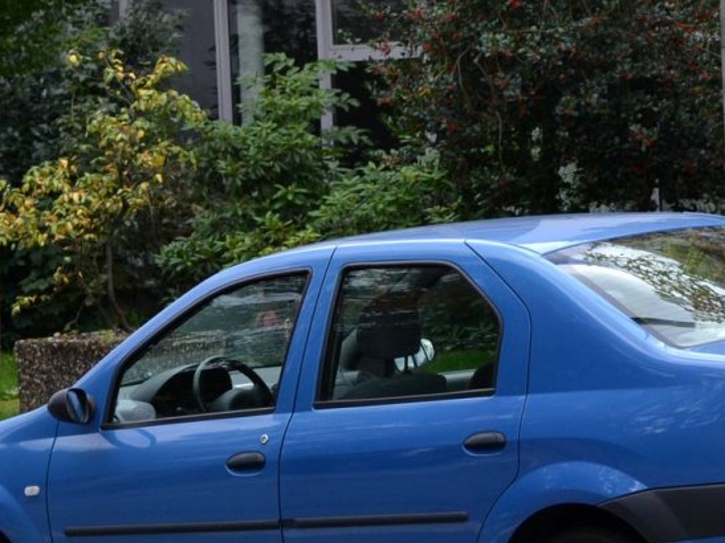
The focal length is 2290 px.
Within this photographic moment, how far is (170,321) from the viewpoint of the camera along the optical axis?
27.9 ft

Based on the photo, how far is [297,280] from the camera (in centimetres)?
828

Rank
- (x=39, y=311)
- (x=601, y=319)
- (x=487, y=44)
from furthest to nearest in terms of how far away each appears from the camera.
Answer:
(x=39, y=311) → (x=487, y=44) → (x=601, y=319)

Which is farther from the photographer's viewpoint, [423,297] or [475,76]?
[475,76]

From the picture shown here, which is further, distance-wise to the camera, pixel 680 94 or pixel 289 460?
pixel 680 94

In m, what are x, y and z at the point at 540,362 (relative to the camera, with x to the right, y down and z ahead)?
(0.58, 0.30, 7.44)

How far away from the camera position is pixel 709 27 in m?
19.6

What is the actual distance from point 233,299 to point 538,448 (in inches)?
63.4

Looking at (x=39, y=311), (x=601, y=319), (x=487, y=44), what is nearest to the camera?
(x=601, y=319)

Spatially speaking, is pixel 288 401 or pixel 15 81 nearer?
pixel 288 401

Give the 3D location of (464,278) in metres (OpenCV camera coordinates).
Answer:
(0.35, 0.02, 7.80)

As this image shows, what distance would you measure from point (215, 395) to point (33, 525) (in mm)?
889

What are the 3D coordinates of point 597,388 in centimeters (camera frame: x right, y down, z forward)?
(75, 37, 726)

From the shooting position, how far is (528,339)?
24.5ft

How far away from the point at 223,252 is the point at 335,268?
11.3 m

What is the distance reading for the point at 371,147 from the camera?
24915mm

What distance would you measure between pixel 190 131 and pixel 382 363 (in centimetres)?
1622

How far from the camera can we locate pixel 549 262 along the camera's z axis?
766 centimetres

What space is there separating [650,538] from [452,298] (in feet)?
4.01

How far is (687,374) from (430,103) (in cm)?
1254

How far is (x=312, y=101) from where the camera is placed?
66.7 feet

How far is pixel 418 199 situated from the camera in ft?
64.9

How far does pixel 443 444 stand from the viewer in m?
7.52
